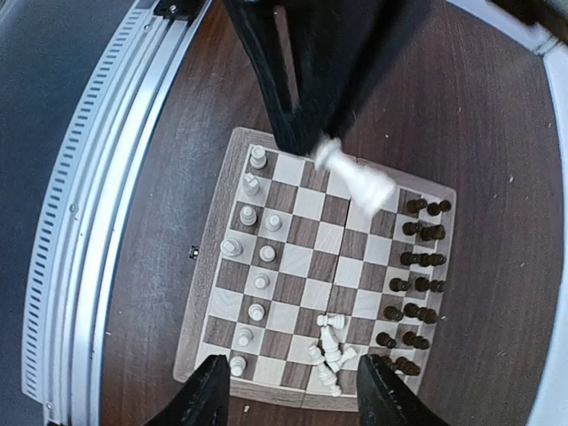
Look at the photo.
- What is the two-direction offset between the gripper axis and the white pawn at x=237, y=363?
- left by 5.4 cm, down by 16.5 cm
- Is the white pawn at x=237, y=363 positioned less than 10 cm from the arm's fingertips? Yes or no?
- no
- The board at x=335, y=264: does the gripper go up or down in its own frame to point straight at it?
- down
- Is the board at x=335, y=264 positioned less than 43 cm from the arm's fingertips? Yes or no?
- yes
